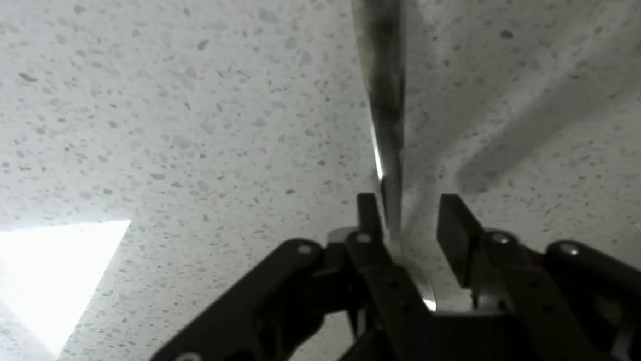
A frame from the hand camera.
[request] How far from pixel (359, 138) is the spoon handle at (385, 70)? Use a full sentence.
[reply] The spoon handle at (385, 70) and pixel (359, 138) are 30 mm apart.
